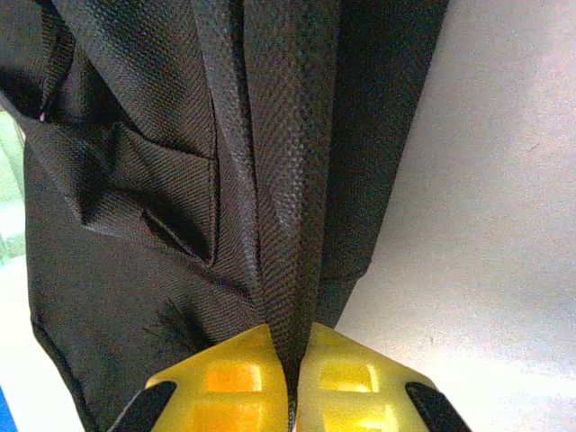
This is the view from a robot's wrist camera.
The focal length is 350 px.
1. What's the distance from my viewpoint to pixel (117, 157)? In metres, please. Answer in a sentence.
Pixel (117, 157) sits 0.164m from the camera.
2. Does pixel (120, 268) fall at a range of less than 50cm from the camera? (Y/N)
Y
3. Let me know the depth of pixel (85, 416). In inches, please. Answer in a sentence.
Pixel (85, 416) appears at a camera distance of 9.8in.
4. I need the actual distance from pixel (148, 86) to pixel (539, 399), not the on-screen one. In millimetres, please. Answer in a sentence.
Pixel (148, 86) and pixel (539, 399) sit about 153mm from each other.
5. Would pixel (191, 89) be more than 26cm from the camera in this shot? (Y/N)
N
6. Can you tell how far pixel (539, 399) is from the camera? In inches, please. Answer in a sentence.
The camera sees pixel (539, 399) at a depth of 3.5in.
